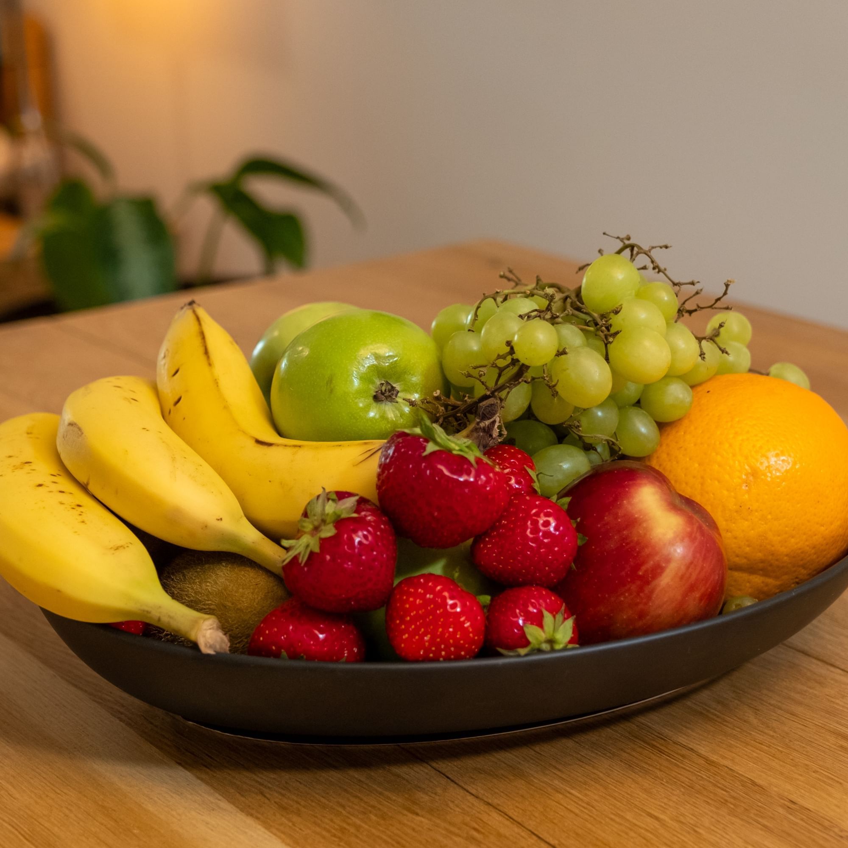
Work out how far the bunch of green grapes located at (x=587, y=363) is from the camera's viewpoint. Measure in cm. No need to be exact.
64 cm
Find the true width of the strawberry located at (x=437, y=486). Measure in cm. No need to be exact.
4 cm
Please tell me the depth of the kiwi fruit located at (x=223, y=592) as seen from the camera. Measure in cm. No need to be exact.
61 cm
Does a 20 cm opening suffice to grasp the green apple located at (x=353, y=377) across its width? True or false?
true
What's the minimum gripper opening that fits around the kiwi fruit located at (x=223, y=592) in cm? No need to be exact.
5 cm
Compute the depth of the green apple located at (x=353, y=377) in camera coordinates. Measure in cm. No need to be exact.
67 cm
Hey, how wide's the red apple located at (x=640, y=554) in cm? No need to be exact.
7 cm
